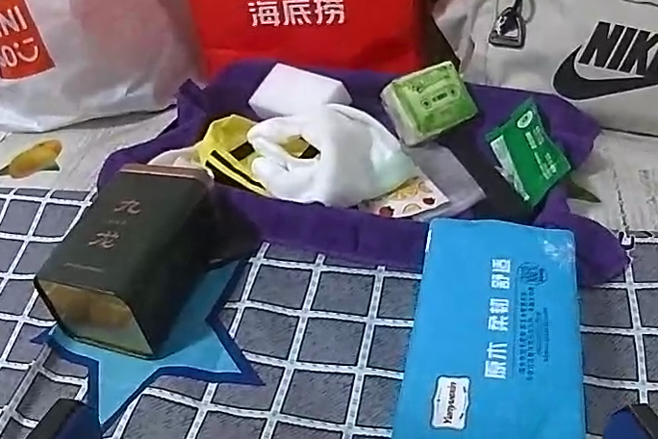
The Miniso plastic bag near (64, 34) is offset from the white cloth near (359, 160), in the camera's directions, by 277 millimeters to the left, 136 millimeters up and 67 millimeters forward.
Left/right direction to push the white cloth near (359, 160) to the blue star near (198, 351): left.
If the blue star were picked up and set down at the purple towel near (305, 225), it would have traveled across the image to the right.
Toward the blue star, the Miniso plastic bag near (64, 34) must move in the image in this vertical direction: down.
